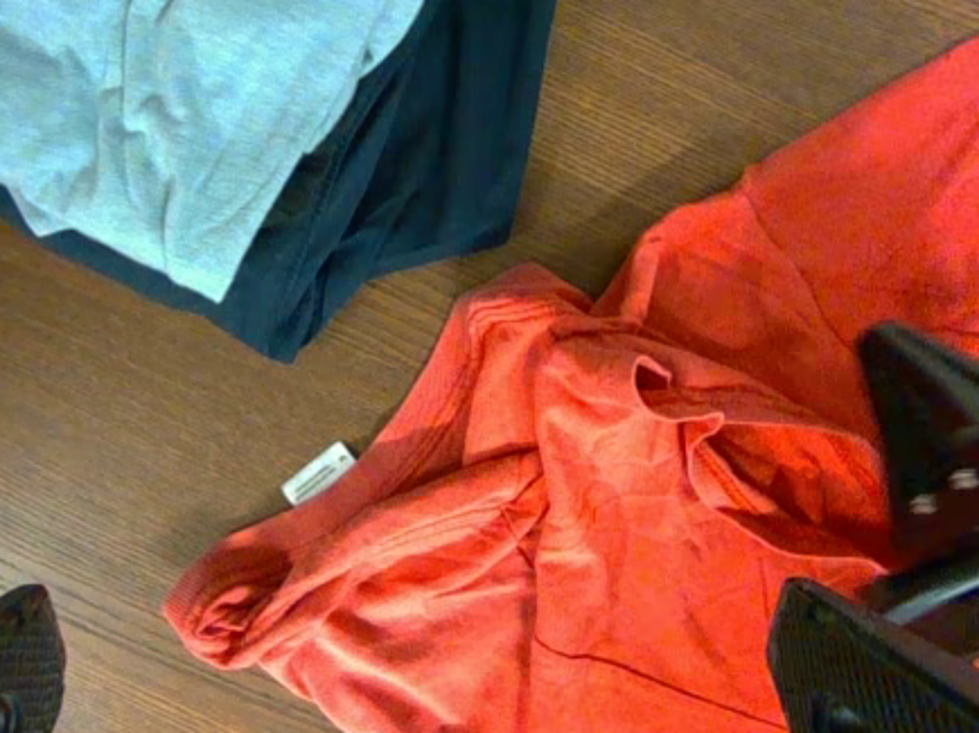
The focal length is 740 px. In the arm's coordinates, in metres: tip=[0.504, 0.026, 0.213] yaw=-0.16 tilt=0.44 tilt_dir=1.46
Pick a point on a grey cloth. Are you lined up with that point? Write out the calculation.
Grey cloth: at (150, 68)
Where the gripper would land: (431, 432)
Gap right in the picture ≈ -0.092 m
Gap up in the picture ≈ 0.126 m
Picture right, in the arm's axes = (cos(yaw), sin(yaw)) = (cos(-0.16), sin(-0.16)) = (0.987, -0.159)
Picture up, in the arm's axes = (-sin(yaw), cos(yaw)) = (0.159, 0.987)
Move = gap right × picture right + gap up × picture up = -0.092 × (0.987, -0.159) + 0.126 × (0.159, 0.987) = (-0.071, 0.139) m
New position = tip + move = (0.504, 0.026) + (-0.071, 0.139) = (0.433, 0.165) m
Distance to move = √((-0.071)² + 0.139²) = 0.156 m
Lined up (within 0.02 m)? 0.156 ≥ 0.02, so no
